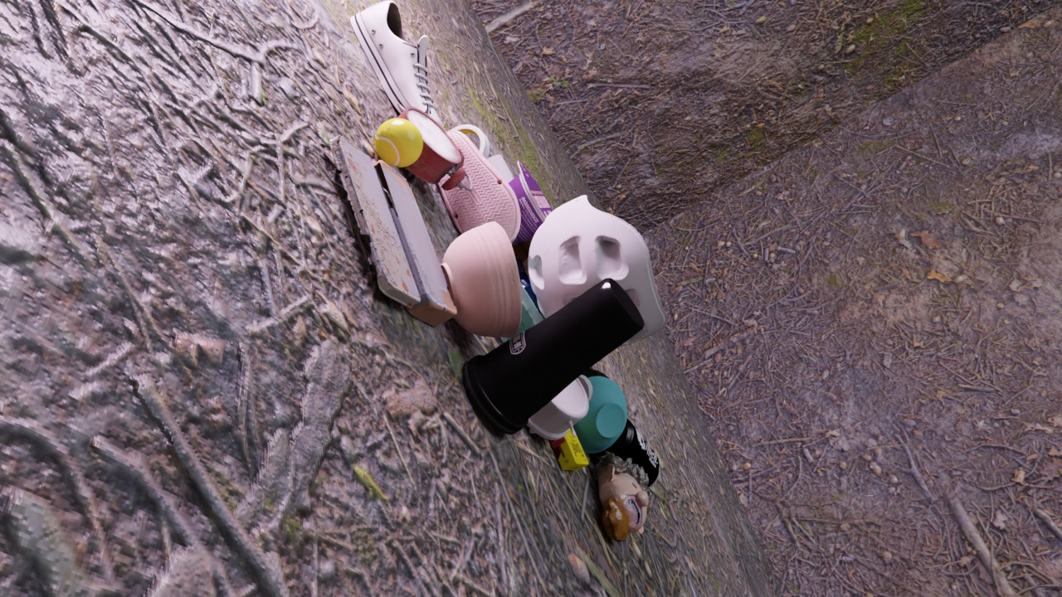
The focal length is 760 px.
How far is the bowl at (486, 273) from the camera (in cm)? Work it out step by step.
Opposite edges: (479, 225), (506, 338)
Physical span across the view ≈ 14.6 cm
Span in the image = √((506 - 479)² + (338 - 225)²) = 116 px
Distance = focal length × physical span / span in the image = 760 × 14.6 / 116 = 95.7 cm
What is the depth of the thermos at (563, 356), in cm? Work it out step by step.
Opposite edges: (472, 406), (637, 308)
Physical span across the view ≈ 23.0 cm
Span in the image = √((637 - 472)² + (406 - 308)²) = 192 px
Distance = focal length × physical span / span in the image = 760 × 23.0 / 192 = 91.0 cm
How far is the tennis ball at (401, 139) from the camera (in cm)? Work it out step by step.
Opposite edges: (398, 117), (398, 167)
Physical span across the view ≈ 6.8 cm
Span in the image = 167 - 117 = 50 px
Distance = focal length × physical span / span in the image = 760 × 6.8 / 50 = 103.4 cm
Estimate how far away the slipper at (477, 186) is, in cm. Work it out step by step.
Opposite edges: (460, 130), (460, 232)
Physical span across the view ≈ 16.2 cm
Span in the image = 232 - 130 = 102 px
Distance = focal length × physical span / span in the image = 760 × 16.2 / 102 = 120.7 cm
